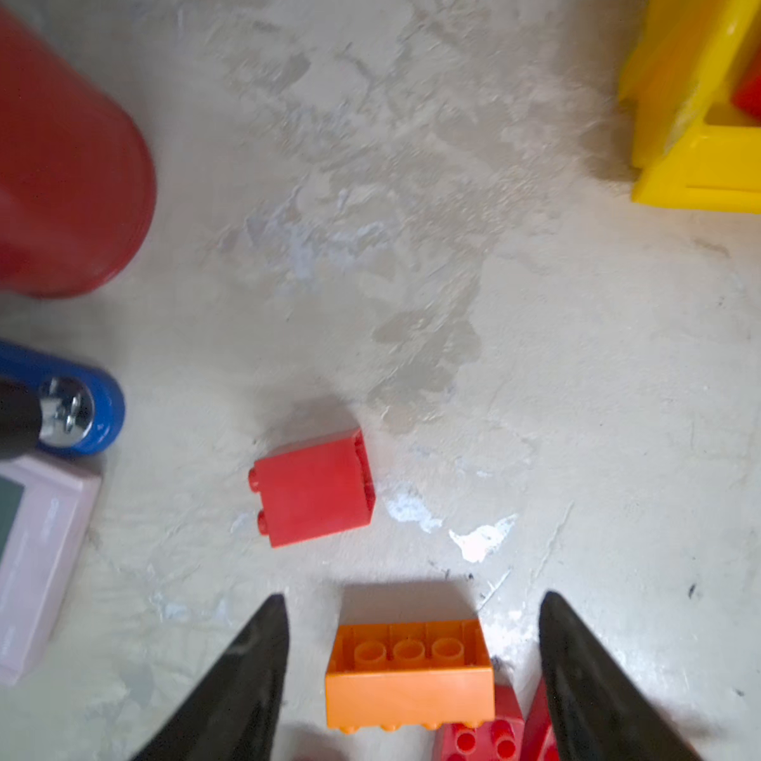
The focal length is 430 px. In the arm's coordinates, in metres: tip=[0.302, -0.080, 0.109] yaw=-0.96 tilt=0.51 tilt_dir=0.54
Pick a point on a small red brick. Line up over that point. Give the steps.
Small red brick: pixel (312, 487)
Where the gripper would land: (407, 499)
Offset right in the image ≈ -0.035 m
Offset up in the image ≈ 0.012 m
Image right, in the arm's axes = (cos(yaw), sin(yaw)) = (cos(-0.96), sin(-0.96)) = (0.574, -0.819)
Image up, in the arm's axes = (-sin(yaw), cos(yaw)) = (0.819, 0.574)
Move = offset right × image right + offset up × image up = -0.035 × (0.574, -0.819) + 0.012 × (0.819, 0.574) = (-0.010, 0.036) m
Goal = tip + move = (0.302, -0.080) + (-0.010, 0.036) = (0.292, -0.044) m
Distance to move = √((-0.010)² + 0.036²) = 0.037 m
Lined up already (within 0.02 m)? 0.037 ≥ 0.02, so no
